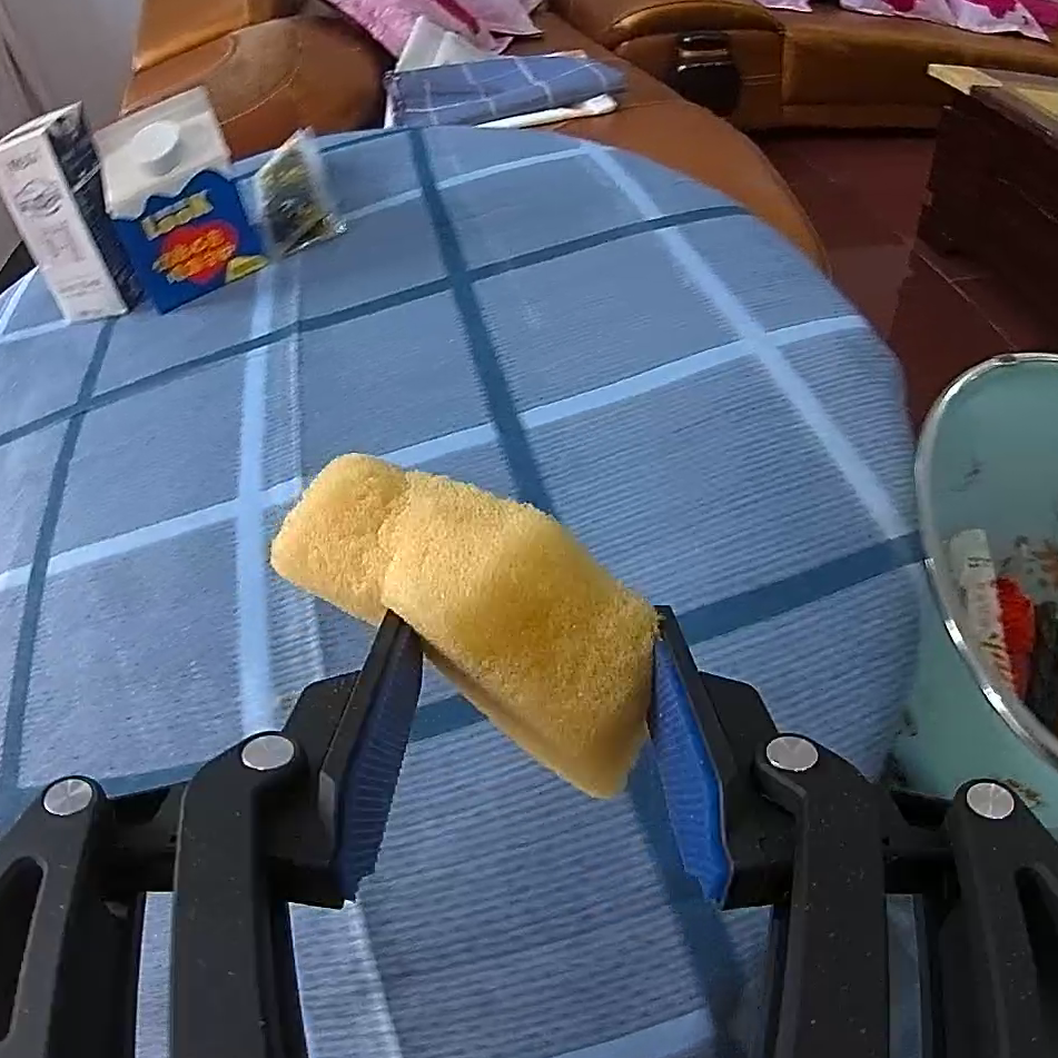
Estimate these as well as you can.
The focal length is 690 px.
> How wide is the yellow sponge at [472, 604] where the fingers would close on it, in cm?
3.1
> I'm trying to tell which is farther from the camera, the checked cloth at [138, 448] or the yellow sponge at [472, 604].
checked cloth
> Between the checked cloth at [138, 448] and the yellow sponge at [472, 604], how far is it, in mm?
244
